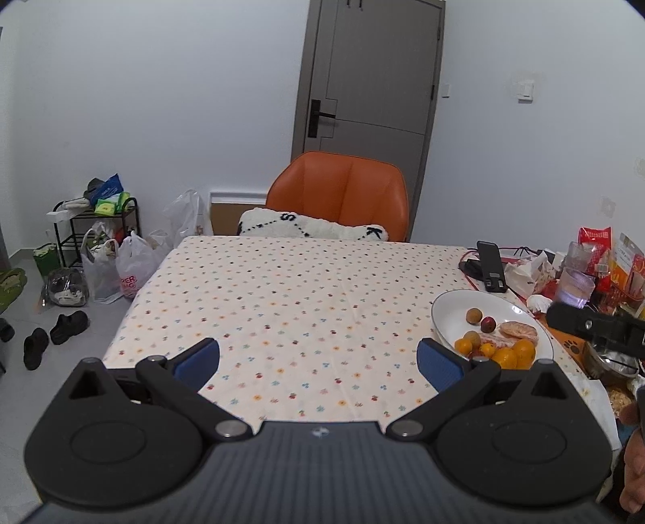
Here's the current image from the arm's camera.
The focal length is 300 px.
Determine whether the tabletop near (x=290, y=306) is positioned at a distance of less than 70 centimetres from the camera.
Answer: yep
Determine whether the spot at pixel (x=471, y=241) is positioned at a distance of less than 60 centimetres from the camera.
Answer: nope
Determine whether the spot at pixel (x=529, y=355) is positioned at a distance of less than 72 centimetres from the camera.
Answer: yep
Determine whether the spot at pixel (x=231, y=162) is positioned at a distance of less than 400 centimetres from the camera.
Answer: yep
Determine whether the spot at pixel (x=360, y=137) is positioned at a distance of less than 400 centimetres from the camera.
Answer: yep
